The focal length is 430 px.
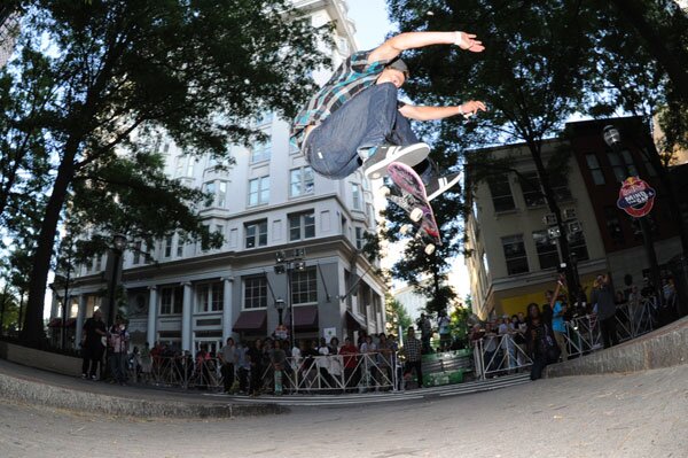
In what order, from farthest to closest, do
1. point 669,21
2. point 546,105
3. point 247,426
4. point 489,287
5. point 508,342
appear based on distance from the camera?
point 489,287, point 546,105, point 669,21, point 508,342, point 247,426

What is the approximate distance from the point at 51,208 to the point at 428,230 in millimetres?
12821

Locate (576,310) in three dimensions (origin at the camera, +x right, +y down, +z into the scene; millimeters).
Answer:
(7463, 2617, 13781)

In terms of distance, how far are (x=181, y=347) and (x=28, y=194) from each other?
1867cm

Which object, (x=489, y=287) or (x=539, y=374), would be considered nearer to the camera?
(x=539, y=374)

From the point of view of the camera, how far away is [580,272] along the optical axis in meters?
27.0

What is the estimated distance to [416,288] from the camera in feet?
94.3

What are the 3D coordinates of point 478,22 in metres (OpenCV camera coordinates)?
(3.47, -5.31, 11.04)

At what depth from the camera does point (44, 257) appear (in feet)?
41.8

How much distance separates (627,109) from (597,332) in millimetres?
11767

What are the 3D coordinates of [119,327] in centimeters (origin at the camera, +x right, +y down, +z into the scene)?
(-701, 308, 1340)

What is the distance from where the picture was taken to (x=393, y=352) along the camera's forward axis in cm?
1348

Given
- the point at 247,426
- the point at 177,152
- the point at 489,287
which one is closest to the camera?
the point at 247,426

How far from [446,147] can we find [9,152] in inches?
755

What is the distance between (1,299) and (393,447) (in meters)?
44.5

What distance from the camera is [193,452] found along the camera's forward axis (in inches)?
95.1

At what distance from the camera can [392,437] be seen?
100 inches

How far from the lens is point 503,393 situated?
4805 millimetres

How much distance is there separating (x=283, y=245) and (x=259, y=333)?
6873mm

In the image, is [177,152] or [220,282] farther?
[177,152]

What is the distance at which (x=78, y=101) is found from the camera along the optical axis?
14.0 m

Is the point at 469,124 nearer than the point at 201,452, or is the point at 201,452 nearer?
the point at 201,452

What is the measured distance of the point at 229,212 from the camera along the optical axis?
36.5 meters
